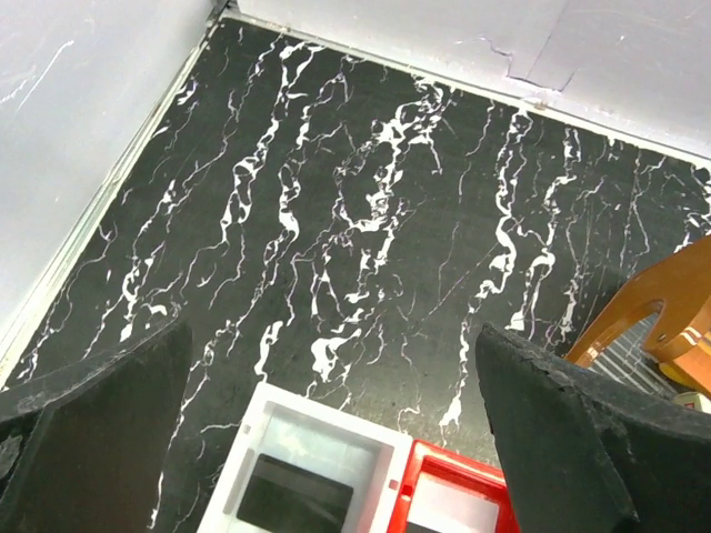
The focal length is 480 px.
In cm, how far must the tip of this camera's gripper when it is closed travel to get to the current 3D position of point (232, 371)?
30.7

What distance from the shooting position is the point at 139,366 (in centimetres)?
10.8

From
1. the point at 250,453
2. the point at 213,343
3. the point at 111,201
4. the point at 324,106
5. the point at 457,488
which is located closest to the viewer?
the point at 250,453

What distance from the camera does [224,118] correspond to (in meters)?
0.527

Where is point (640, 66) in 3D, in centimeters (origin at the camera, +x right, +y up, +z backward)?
(29.3, 20.7, -50.2)

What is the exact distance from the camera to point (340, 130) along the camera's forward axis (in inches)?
20.92

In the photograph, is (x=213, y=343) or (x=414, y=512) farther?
(x=213, y=343)

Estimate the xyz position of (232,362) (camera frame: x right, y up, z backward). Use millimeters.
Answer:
(-112, -87, -431)

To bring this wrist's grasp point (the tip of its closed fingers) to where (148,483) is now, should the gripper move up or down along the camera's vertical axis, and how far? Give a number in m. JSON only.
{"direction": "down", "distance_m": 0.034}

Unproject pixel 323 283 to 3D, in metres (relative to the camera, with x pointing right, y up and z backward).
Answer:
(-0.031, -0.017, -0.465)

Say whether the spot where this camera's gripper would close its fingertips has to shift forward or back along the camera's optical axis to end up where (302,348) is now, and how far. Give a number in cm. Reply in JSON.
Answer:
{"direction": "forward", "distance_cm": 29.2}

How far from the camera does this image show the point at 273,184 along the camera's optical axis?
1.641 ft

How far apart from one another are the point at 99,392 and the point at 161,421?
0.116 ft

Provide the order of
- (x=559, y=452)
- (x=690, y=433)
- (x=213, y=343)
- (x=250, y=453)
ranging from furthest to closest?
(x=213, y=343), (x=250, y=453), (x=559, y=452), (x=690, y=433)

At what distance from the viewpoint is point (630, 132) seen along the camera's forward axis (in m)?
0.559

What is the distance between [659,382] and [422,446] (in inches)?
10.00

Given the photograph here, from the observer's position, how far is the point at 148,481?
114 millimetres

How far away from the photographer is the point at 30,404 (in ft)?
0.256

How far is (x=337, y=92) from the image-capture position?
55.0cm

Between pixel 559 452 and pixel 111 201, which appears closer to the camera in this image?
pixel 559 452

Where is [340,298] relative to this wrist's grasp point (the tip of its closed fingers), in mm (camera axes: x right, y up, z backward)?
(-7, -11, -312)

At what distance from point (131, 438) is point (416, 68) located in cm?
55.3

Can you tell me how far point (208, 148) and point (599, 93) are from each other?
437mm

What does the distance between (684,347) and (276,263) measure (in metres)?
0.331

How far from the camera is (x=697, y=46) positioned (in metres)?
0.466

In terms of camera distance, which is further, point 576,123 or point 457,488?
point 576,123

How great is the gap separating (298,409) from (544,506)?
0.270m
